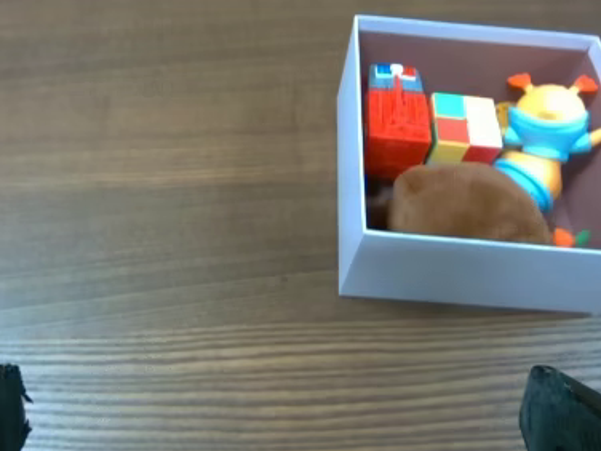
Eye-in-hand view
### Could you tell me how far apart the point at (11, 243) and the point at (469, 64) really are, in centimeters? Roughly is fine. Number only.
38

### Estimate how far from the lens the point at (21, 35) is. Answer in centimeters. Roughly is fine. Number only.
47

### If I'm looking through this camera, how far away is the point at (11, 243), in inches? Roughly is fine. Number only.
14

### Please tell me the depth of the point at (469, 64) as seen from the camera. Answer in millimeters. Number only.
424

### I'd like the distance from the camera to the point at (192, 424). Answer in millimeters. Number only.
321

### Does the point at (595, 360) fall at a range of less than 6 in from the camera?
Nope

